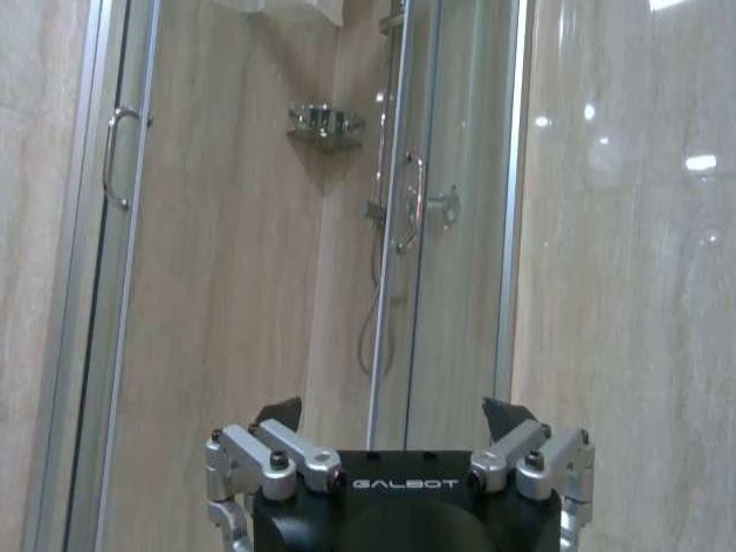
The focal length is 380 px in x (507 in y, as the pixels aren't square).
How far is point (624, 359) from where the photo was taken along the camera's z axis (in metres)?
0.809

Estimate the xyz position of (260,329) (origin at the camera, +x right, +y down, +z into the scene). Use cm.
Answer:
(-40.4, 14.9, 144.6)

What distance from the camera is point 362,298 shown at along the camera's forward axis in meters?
1.400

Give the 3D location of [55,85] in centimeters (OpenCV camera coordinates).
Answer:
(-83.0, -37.9, 103.3)

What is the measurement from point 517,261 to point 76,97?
124.0cm

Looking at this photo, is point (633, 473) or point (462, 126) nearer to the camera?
point (633, 473)

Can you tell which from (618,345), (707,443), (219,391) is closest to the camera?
(707,443)

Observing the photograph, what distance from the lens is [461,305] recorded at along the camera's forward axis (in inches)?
44.20

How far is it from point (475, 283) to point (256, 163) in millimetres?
865

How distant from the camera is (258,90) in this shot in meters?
1.444

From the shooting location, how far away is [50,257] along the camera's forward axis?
102.5 cm

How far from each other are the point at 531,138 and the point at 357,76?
821mm

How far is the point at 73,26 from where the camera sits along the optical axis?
105.9 cm

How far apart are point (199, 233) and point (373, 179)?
2.056 ft

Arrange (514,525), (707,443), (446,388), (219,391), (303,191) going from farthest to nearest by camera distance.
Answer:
(303,191)
(219,391)
(446,388)
(707,443)
(514,525)

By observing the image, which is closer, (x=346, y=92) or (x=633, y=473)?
(x=633, y=473)

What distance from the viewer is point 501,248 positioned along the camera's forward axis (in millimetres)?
1055

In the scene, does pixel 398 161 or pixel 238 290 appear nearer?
pixel 398 161

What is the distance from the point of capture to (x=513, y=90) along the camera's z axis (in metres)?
1.003

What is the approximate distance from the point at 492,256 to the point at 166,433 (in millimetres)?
1083

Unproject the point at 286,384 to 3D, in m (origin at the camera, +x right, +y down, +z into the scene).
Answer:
(-0.324, 0.320, 1.519)

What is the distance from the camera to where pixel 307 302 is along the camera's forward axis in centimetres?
158.1

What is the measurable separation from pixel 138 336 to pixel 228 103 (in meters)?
0.661
